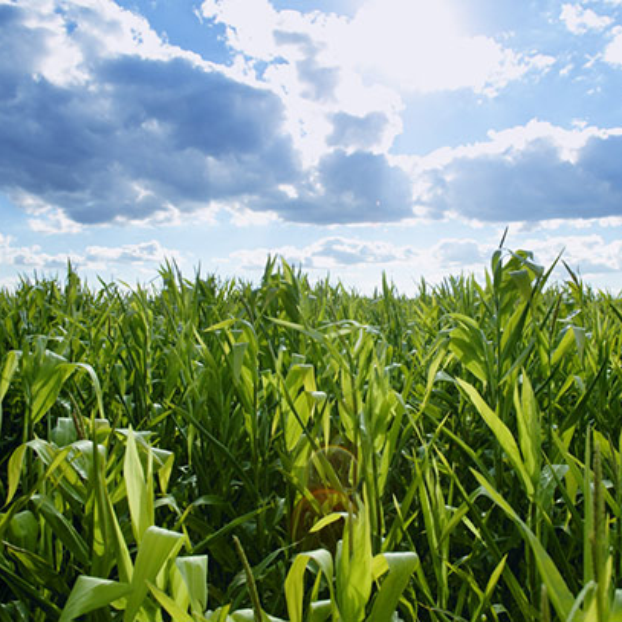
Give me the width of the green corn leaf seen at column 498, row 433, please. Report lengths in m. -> 0.05
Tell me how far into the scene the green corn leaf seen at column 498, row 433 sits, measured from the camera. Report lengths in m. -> 2.15
